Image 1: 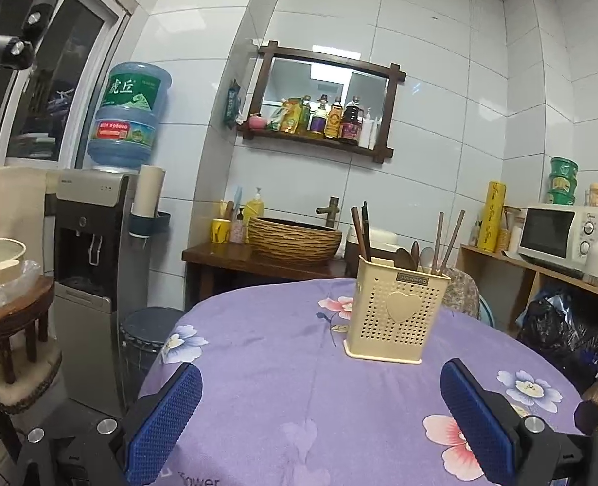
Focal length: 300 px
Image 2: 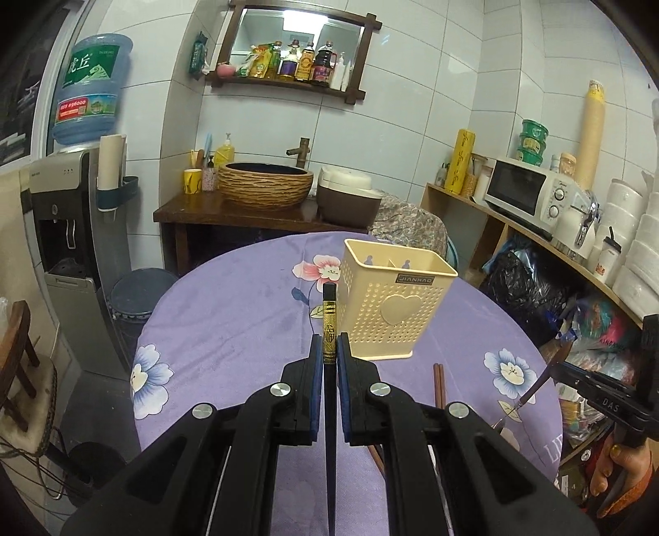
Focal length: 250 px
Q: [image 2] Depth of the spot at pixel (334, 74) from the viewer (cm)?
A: 88.7 cm.
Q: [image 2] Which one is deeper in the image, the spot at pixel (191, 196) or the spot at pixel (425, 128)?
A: The spot at pixel (425, 128) is further.
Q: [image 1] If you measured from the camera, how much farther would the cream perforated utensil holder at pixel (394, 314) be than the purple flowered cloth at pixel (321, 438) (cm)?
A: By about 17.9 cm.
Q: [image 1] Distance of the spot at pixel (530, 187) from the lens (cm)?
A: Approximately 114.9 cm.
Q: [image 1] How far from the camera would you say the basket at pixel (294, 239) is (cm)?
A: That's 106.6 cm.
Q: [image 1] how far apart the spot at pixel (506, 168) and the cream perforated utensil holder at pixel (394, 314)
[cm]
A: Around 151.4 cm, point to point.
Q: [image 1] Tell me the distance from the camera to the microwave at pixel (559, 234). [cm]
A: The camera is 82.9 cm from the microwave at pixel (559, 234).
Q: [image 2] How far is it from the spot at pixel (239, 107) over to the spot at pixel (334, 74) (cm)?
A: ~47.6 cm
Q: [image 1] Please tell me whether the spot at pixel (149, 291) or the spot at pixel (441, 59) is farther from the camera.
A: The spot at pixel (441, 59).
